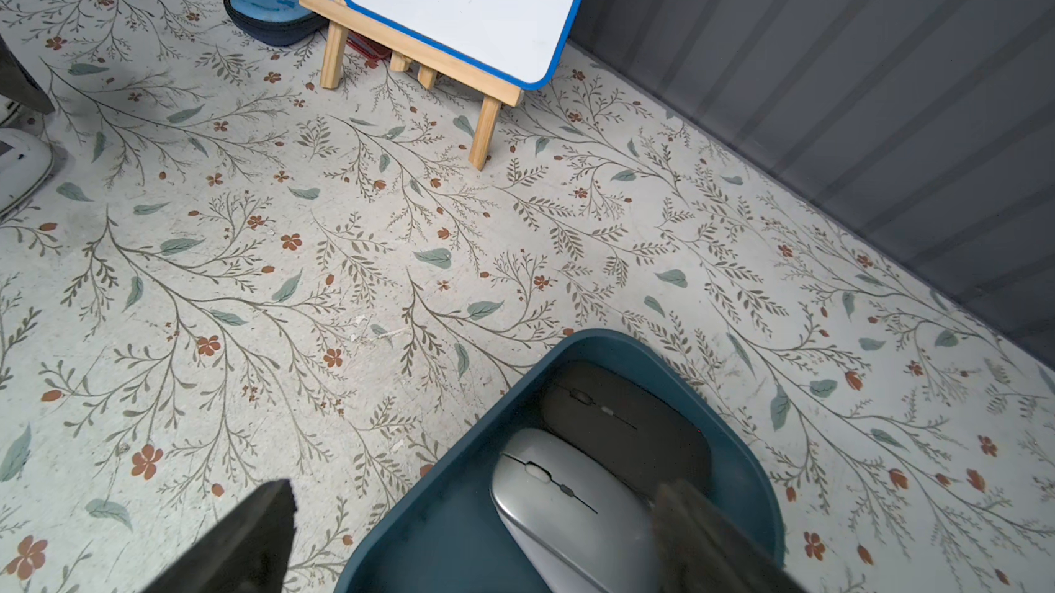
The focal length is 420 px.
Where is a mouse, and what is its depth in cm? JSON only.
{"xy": [574, 517], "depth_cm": 23.6}
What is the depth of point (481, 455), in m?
0.291
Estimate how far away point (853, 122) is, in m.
0.438
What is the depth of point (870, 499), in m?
0.323
